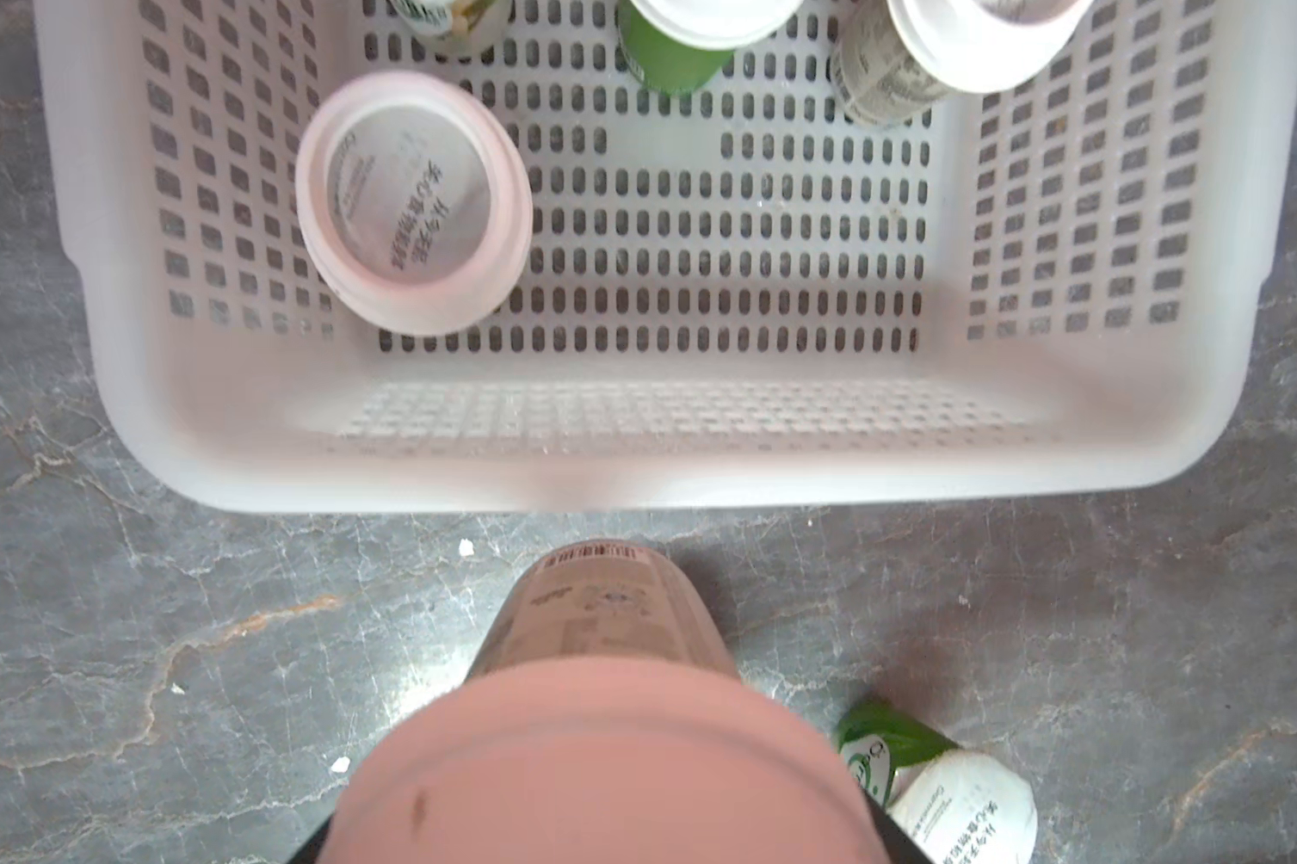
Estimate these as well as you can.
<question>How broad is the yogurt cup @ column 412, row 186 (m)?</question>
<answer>0.069 m</answer>
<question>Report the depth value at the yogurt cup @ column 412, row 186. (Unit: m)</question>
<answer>0.185 m</answer>
